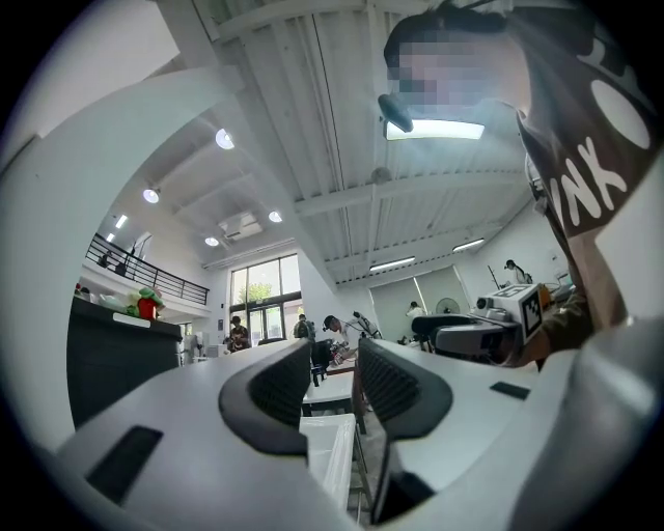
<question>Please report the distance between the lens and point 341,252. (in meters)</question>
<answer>Approx. 3.53m</answer>
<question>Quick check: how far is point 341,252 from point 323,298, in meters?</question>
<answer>Approx. 2.42m</answer>
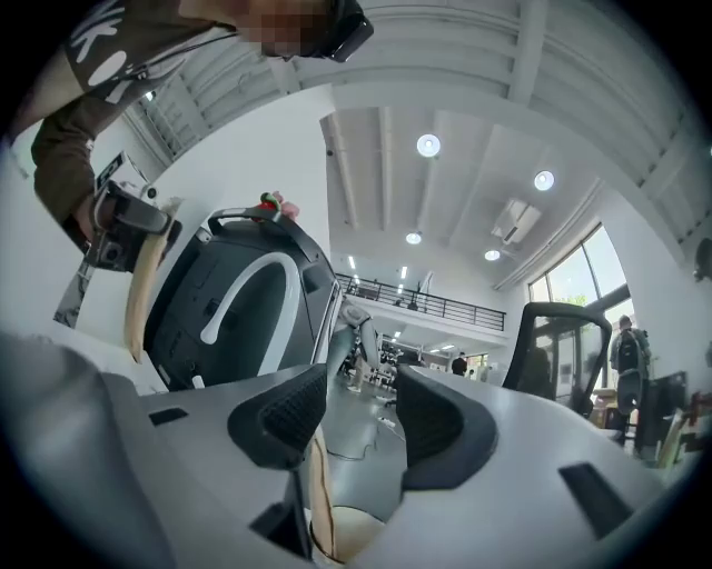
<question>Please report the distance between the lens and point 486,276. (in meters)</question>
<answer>Approx. 6.04m</answer>
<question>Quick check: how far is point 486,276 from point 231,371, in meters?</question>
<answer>Approx. 8.10m</answer>
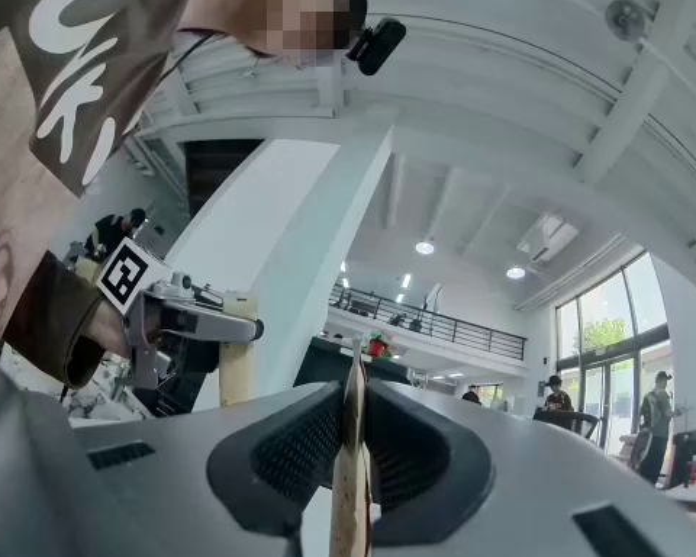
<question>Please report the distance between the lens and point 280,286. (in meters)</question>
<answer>Approx. 0.72m</answer>
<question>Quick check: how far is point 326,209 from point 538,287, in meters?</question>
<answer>Approx. 7.64m</answer>
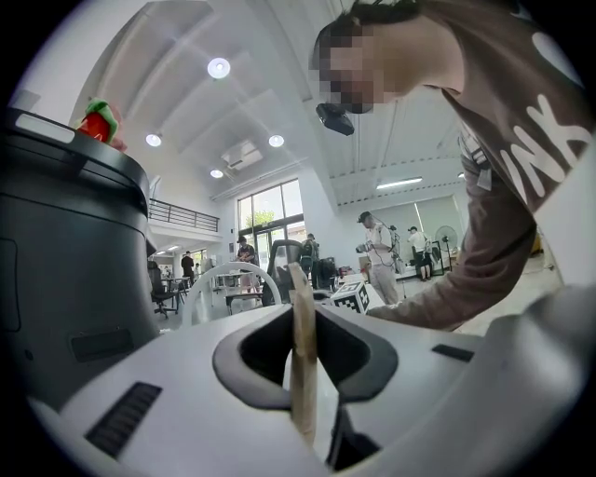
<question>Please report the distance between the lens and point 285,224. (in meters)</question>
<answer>Approx. 5.60m</answer>
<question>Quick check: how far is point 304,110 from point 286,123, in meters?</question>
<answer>Approx. 3.44m</answer>
